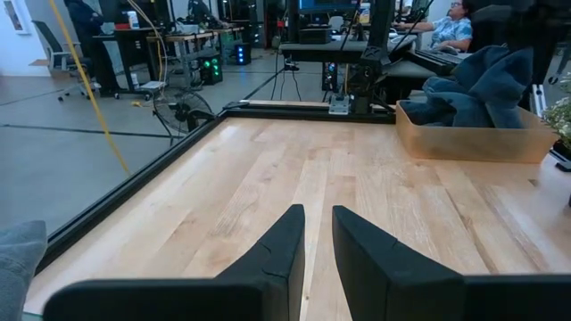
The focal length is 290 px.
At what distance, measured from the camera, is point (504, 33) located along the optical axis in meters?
0.517

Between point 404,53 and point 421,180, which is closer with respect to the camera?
point 421,180

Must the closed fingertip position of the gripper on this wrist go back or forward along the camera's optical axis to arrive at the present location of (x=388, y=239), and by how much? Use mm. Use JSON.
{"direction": "back", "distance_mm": 35}

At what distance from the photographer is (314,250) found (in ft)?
1.139

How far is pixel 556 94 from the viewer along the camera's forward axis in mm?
653

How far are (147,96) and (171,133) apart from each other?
176.1 cm

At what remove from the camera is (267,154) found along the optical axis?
587 mm

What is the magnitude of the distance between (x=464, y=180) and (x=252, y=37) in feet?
20.276

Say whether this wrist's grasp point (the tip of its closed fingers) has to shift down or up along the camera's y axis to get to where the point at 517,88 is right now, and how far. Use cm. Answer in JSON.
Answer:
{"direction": "up", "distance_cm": 14.6}

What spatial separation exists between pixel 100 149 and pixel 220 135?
8.275ft

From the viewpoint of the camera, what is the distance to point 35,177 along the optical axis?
2.194 meters

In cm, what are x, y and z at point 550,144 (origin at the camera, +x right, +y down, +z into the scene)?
(46.4, -3.3, 50.3)

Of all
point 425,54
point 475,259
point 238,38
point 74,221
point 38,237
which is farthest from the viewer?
point 238,38

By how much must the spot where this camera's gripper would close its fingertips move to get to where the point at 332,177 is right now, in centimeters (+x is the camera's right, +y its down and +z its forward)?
(6.7, 0.6, 39.1)

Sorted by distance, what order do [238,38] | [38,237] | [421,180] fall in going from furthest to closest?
1. [238,38]
2. [421,180]
3. [38,237]

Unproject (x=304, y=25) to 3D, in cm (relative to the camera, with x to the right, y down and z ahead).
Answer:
(6.9, -56.5, 117.7)

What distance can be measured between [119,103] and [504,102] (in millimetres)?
4453

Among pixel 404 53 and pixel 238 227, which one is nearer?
pixel 238 227

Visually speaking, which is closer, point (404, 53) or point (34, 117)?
point (404, 53)

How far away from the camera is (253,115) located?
795mm

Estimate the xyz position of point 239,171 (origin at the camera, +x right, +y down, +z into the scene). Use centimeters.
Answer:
(-8.8, 1.5, 52.7)

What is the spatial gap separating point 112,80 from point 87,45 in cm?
52.5

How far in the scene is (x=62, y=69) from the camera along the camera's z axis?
4.104 metres

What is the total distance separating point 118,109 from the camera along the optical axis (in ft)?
12.319

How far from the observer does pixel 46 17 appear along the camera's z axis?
4033 mm

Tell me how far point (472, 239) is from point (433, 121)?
0.964 feet

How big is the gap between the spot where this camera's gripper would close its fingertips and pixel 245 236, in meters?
0.280
